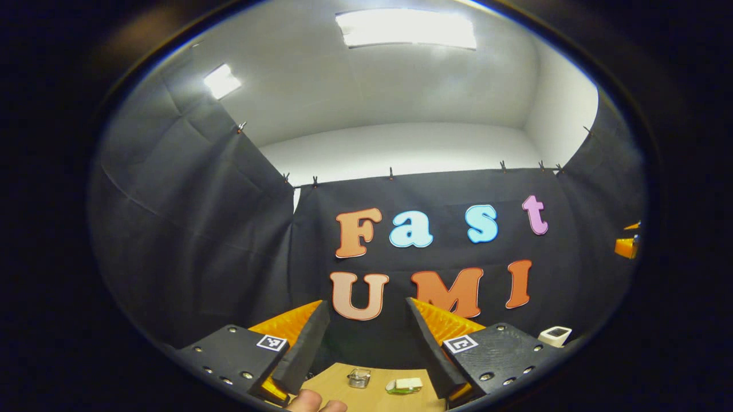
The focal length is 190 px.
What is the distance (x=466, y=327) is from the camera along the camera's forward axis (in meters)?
0.073

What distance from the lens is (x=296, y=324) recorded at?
89mm

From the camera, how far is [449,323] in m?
0.083

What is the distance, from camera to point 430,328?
8.4cm
